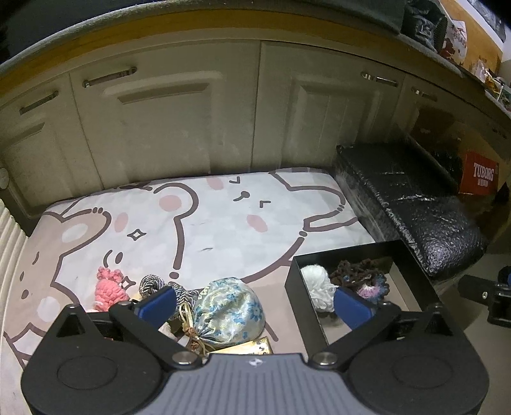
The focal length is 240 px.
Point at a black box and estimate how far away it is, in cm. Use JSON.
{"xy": [396, 261], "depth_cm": 35.1}
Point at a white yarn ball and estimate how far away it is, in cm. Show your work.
Location: (322, 290)
Opposite edges: (313, 264), (331, 312)
Apparent span = √((331 − 313)² + (312 − 264)²) = 51 px
Real span ≈ 6.6 cm
Depth = focal length × real span ÷ apparent span = 240 × 6.6 ÷ 51 = 31.1 cm
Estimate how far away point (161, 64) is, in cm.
30.8
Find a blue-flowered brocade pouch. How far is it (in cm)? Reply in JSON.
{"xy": [227, 316], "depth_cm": 27.7}
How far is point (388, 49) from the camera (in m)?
0.32
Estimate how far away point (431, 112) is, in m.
0.47
